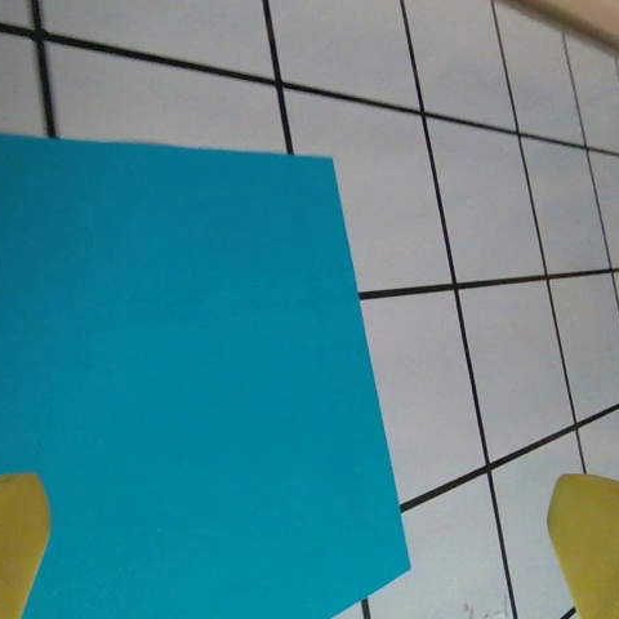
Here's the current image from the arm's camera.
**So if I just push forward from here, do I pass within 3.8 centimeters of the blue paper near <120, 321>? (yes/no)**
No

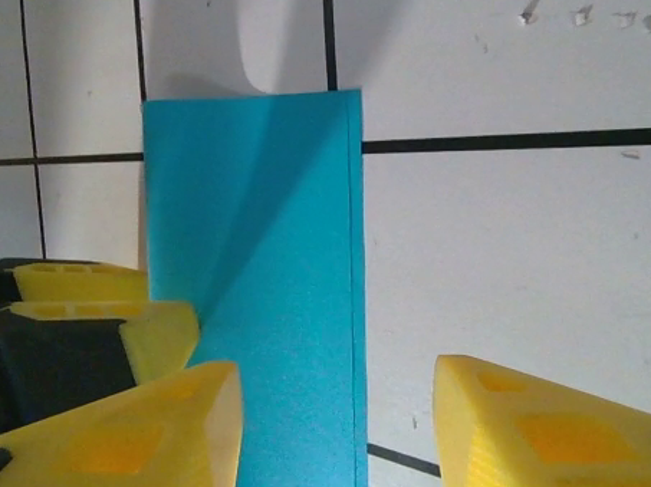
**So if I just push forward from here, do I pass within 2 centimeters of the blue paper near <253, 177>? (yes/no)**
No

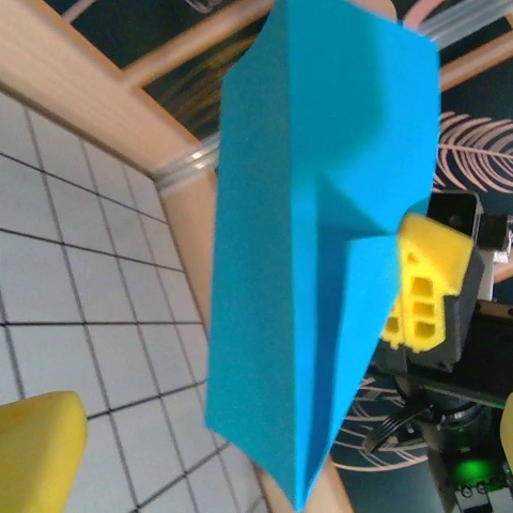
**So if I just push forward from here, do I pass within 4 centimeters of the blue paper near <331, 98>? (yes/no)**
No

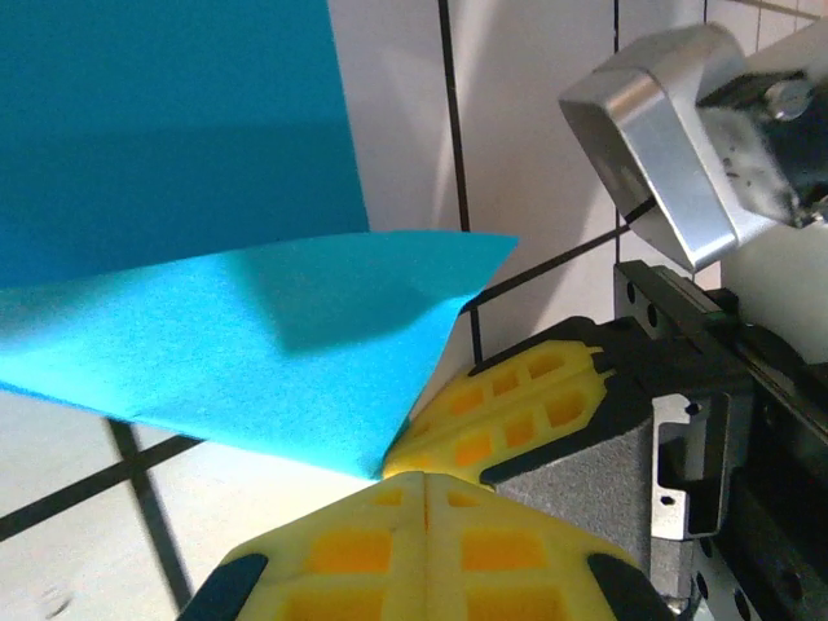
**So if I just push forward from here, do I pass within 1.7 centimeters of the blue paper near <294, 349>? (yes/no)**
No

